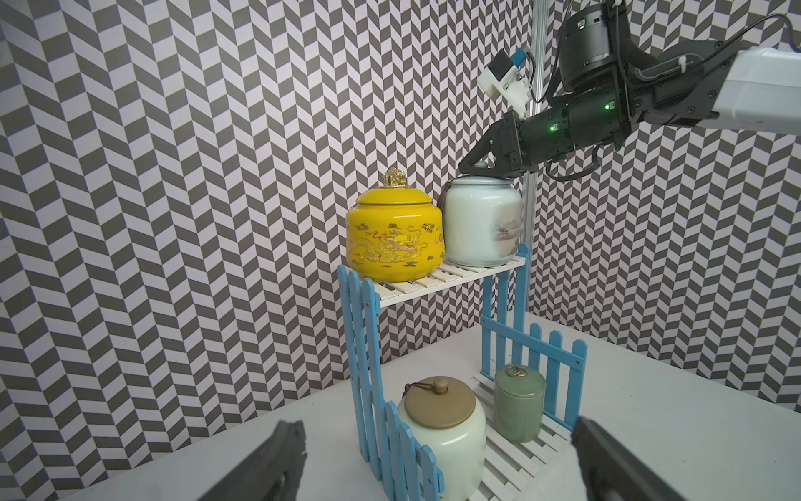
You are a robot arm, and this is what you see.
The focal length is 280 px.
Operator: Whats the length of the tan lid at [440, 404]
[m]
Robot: 0.098 m.
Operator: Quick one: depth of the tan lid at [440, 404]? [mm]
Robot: 382 mm.
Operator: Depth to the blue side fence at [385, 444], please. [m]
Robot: 0.363 m.
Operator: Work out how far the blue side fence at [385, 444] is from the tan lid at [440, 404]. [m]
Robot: 0.086 m.
